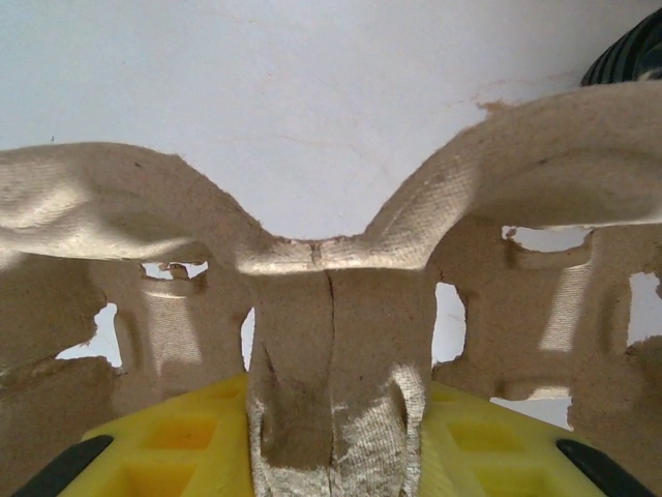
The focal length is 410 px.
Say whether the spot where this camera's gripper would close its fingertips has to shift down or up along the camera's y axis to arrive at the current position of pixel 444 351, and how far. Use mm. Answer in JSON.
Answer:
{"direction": "down", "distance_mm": 36}

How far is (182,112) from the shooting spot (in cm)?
29.4

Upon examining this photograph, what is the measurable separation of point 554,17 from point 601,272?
0.260m

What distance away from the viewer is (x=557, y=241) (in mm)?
269

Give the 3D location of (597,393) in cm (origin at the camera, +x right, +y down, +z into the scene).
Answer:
(6.5, 3.5, 9.7)

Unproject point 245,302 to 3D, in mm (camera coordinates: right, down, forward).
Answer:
(-21, 13, 101)

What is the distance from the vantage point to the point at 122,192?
0.065m

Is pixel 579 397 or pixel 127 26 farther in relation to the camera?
pixel 127 26

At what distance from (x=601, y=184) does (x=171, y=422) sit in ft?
0.285

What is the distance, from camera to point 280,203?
0.287 m

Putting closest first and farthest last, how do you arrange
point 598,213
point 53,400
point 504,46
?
point 598,213, point 53,400, point 504,46

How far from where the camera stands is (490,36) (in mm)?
277

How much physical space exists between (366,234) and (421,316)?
0.058ft

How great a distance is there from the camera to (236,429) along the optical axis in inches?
2.61

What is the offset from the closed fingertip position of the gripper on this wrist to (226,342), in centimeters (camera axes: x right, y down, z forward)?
(-2.8, -0.9, 1.1)

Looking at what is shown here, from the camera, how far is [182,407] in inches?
2.90

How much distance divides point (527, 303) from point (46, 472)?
0.317 ft

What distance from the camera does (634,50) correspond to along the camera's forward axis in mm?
209

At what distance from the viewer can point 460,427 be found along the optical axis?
70 mm

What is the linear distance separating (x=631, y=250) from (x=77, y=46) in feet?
1.202

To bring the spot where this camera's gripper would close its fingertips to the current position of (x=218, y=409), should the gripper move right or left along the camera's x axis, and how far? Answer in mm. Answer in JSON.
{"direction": "left", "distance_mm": 21}

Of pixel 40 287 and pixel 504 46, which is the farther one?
pixel 504 46

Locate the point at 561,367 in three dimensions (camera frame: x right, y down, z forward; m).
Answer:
(0.057, 0.029, 0.098)

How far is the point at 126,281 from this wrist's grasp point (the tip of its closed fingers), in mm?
61

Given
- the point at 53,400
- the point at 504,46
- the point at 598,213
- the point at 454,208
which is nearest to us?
the point at 454,208

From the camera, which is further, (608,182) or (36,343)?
(36,343)
